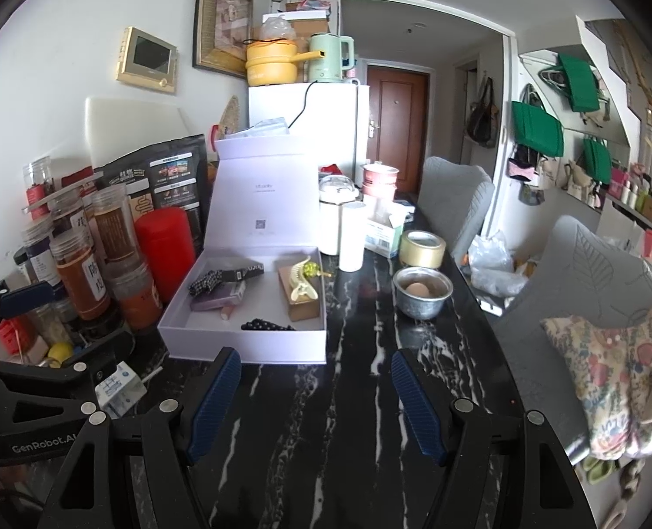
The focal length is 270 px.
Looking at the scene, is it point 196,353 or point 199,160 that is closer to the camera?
point 196,353

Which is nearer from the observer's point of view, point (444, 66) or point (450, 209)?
point (450, 209)

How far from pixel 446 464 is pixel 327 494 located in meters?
0.20

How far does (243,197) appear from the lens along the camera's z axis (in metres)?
0.51

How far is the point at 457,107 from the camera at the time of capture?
8.007 ft

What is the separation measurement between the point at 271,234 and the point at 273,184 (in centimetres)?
11.3

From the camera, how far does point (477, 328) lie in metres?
0.39

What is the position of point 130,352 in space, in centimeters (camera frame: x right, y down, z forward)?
(-11.2, 4.9, 11.7)

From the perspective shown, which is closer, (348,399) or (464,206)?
(348,399)

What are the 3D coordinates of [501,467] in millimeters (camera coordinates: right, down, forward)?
(200, 221, 184)

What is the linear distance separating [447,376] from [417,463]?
0.13m

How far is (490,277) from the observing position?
1.63m

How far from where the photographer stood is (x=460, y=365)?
0.32m

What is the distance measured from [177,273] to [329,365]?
0.938 feet

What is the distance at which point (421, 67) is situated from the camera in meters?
2.79

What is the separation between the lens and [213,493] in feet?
0.56

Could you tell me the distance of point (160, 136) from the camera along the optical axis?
55.0 cm

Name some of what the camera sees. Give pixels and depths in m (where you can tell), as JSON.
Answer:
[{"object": "tape roll", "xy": [422, 248], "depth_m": 0.527}, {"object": "open lavender box", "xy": [244, 352]}, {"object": "egg", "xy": [422, 291]}, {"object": "dotted black hair band", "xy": [268, 326]}]
